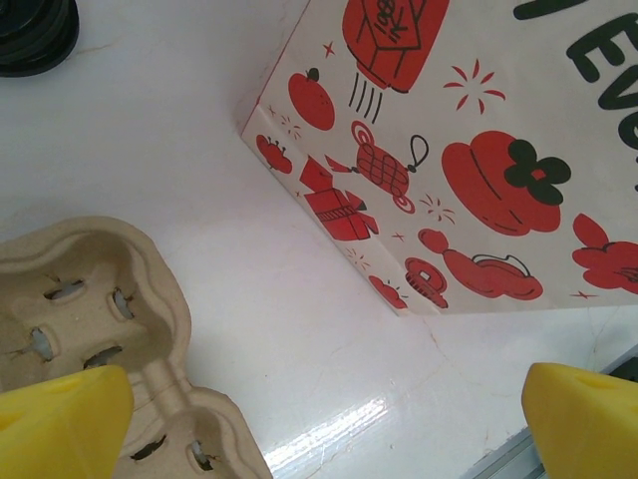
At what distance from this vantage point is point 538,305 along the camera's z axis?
21.0 centimetres

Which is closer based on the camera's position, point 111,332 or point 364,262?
point 111,332

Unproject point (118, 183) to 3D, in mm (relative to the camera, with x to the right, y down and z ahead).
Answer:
(-142, -39, 275)

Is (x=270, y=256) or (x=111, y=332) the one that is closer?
(x=111, y=332)

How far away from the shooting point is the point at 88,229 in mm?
209

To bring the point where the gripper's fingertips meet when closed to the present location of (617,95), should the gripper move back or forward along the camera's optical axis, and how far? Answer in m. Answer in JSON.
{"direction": "forward", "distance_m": 0.029}

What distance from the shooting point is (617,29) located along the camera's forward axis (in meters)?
0.112

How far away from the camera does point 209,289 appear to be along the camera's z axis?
0.287 metres

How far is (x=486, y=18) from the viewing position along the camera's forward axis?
0.451ft

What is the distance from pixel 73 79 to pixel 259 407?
0.271m

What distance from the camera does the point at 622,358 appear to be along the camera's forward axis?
47.2 cm

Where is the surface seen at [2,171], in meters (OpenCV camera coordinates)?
(-0.202, -0.043, 0.248)

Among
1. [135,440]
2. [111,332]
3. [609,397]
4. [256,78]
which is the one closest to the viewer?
[609,397]

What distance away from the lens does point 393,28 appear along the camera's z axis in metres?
0.162

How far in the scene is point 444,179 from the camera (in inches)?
7.76

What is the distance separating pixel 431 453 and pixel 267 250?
0.224 meters

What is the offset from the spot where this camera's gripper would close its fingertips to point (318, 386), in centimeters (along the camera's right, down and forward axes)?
(-0.2, 8.1, 21.2)

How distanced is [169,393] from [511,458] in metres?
0.332

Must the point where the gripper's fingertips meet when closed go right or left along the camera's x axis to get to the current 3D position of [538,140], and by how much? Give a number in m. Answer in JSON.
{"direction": "right", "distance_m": 0.083}

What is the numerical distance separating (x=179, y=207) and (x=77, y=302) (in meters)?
0.093

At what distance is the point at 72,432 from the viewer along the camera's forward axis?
74mm

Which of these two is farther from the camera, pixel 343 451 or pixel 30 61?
pixel 343 451

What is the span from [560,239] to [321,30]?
145 millimetres

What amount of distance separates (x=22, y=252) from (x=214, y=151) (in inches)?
6.04

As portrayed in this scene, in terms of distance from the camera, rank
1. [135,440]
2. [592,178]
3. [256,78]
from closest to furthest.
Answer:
[592,178] < [135,440] < [256,78]

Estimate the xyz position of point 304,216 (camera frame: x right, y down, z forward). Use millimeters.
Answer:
(-13, -19, 332)

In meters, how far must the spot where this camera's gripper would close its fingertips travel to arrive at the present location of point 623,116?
0.125
